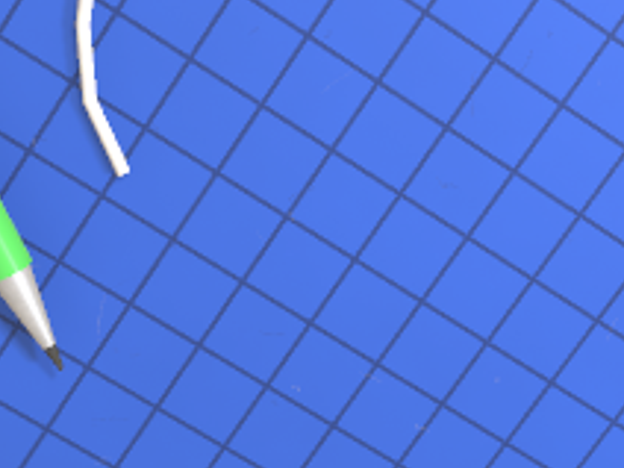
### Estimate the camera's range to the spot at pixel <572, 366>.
36.5 centimeters

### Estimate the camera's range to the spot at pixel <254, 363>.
36.7 centimeters

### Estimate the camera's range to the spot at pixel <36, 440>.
37.6 centimeters

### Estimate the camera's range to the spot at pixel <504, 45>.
33.5 centimeters

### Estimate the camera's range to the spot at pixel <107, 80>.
34.1 centimeters

